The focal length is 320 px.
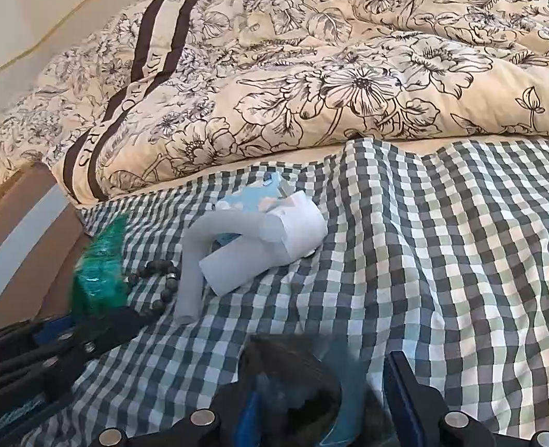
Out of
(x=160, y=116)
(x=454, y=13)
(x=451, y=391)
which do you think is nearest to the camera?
(x=451, y=391)

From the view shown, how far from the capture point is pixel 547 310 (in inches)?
5.33

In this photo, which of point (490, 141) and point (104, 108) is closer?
point (490, 141)

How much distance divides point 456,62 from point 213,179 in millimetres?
317

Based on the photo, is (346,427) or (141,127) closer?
(346,427)

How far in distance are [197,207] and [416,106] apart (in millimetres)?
262

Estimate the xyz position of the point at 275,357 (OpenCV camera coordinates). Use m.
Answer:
(-0.001, 0.042, 0.094)

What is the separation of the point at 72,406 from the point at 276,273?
0.679 feet

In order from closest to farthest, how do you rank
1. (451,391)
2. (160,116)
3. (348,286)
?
(451,391)
(348,286)
(160,116)

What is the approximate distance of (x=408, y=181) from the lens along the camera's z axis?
0.897 feet

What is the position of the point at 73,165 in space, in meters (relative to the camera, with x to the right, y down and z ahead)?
(-0.402, -0.130, 0.542)

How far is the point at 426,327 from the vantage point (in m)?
0.16

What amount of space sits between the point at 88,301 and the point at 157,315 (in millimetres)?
110

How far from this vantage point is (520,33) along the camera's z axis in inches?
11.08

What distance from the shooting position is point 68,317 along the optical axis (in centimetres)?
15.8

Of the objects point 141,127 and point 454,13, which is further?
point 141,127

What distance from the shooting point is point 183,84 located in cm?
61.6

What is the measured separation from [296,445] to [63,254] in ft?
1.11

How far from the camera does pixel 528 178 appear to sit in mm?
219

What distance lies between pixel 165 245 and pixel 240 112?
0.18m

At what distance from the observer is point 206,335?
0.22 metres

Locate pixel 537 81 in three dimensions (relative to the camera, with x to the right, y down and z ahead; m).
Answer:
(0.270, -0.174, 0.236)

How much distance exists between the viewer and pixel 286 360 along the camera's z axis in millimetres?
93
